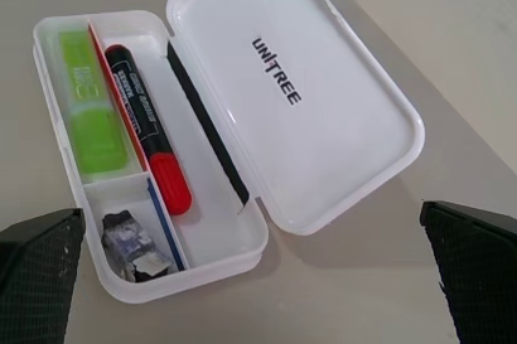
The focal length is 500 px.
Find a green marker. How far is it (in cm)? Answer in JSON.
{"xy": [93, 129], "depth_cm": 27.7}
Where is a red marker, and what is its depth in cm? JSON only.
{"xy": [141, 114], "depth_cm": 28.5}
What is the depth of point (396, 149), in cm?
22.4
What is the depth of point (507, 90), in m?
0.408
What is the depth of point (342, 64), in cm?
25.4
